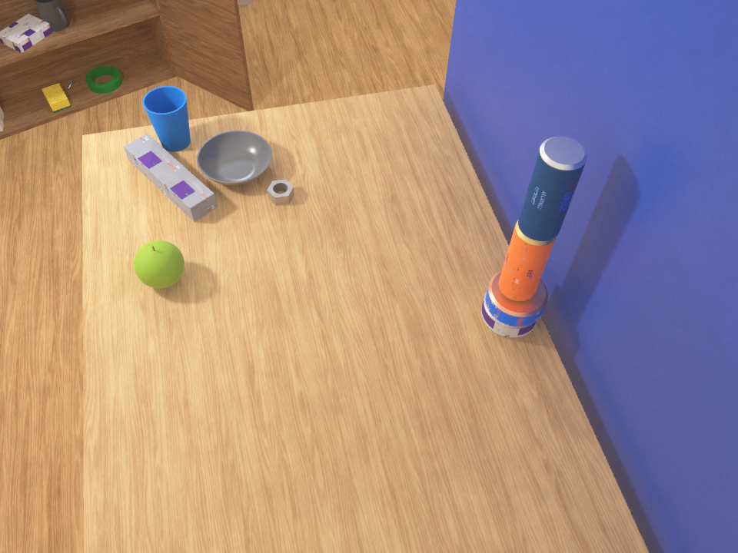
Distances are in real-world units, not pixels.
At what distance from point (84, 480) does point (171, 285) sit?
0.991 feet

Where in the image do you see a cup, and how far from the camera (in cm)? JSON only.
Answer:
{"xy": [169, 123], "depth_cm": 117.3}

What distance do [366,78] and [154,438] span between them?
1.719 meters

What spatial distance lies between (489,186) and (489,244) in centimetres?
15.7

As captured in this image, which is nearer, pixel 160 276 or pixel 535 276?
pixel 535 276

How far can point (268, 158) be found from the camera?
1.196m

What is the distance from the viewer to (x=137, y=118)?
2.230 metres

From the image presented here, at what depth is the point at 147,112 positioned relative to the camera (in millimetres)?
1161

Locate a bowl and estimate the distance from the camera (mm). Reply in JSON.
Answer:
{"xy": [234, 157], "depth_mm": 1225}

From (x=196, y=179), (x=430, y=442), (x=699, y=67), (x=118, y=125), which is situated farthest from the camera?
(x=118, y=125)

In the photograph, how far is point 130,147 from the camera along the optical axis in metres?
1.190

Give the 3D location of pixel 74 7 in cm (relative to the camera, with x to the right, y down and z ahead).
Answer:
(-91.3, -83.6, 215.5)

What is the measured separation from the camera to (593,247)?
90.0 centimetres

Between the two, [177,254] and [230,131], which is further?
[230,131]

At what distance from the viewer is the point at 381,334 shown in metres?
1.024

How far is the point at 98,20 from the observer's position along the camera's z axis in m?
2.119

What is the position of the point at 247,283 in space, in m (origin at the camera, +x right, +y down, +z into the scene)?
(-0.188, 0.011, 1.072)

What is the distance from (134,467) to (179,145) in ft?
1.904

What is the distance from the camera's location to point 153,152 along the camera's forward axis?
1.185 metres
